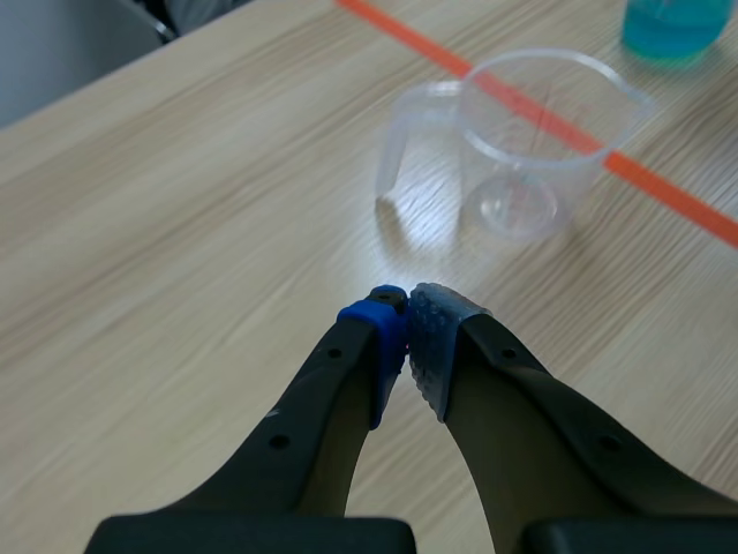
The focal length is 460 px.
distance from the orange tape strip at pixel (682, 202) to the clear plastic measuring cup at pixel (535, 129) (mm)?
approximately 112 mm

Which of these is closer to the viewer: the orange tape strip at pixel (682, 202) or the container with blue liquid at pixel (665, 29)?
the orange tape strip

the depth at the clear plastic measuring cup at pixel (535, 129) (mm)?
approximately 301 mm

